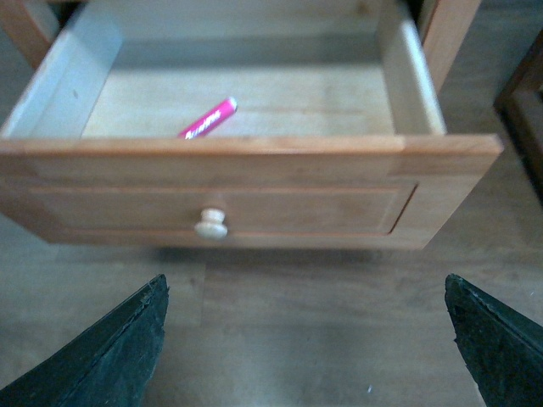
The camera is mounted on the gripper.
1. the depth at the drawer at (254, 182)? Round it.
about 23 cm
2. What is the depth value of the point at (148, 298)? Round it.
about 9 cm
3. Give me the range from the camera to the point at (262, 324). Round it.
about 54 cm
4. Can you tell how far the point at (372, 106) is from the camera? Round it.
about 36 cm
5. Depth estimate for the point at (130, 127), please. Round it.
about 36 cm
